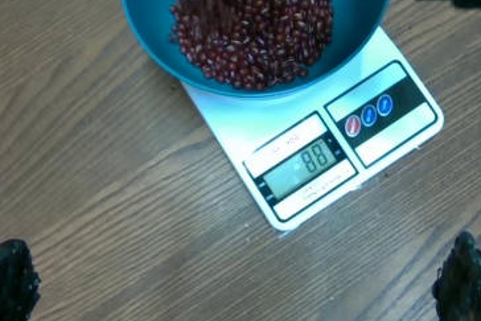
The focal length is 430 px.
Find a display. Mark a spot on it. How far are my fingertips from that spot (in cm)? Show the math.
Where the fingertips would meet: at (240, 265), depth ≈ 9.5 cm
Display: at (312, 160), depth ≈ 31.6 cm
Forward = object depth − fingertip depth = 31.6 − 9.5 = 22.1 cm
Right of the fingertips ≈ 5.1 cm
Down from the fingertips ≈ 0.1 cm
Distance = √(forward² + right² + down²) = √(22.1² + 5.1² + 0.1²) = 22.7 cm
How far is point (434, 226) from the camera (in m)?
0.315
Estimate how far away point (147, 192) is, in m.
0.336
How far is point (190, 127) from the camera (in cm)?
34.7
